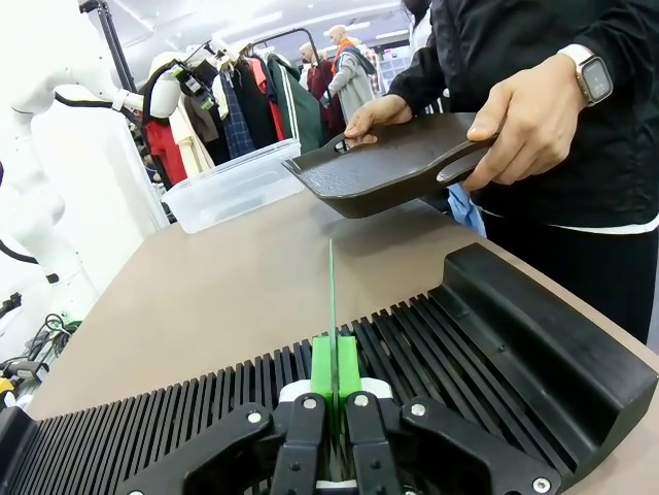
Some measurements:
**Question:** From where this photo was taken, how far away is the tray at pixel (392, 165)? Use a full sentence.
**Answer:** In camera coordinates, the tray at pixel (392, 165) has a depth of 50.0 centimeters.

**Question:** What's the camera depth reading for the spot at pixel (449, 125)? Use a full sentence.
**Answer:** The spot at pixel (449, 125) has a depth from the camera of 51.5 centimeters.

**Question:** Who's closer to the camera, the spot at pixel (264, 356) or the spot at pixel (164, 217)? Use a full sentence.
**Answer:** Of the spot at pixel (164, 217) and the spot at pixel (264, 356), the one nearer the lens is the spot at pixel (264, 356).

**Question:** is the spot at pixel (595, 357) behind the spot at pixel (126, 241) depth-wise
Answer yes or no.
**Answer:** no

